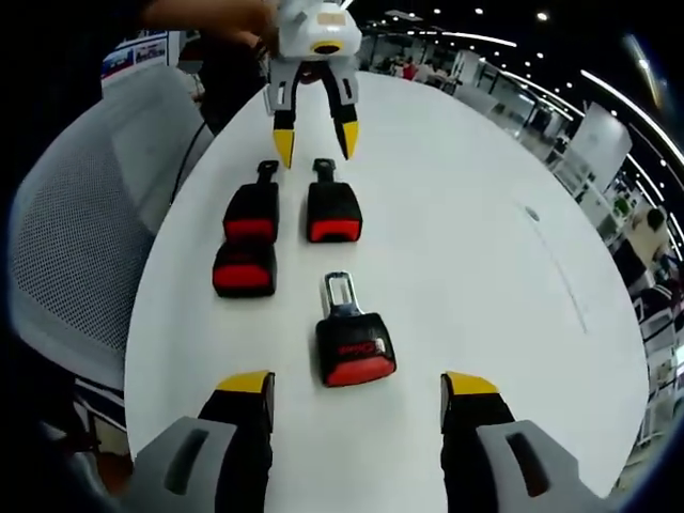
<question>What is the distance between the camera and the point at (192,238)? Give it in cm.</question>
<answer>20 centimeters</answer>
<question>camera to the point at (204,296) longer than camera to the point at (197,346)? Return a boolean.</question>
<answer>true</answer>
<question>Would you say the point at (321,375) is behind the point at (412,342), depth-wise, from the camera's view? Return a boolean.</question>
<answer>false</answer>
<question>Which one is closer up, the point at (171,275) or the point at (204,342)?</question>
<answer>the point at (204,342)</answer>
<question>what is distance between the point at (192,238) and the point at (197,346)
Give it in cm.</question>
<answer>12 centimeters</answer>
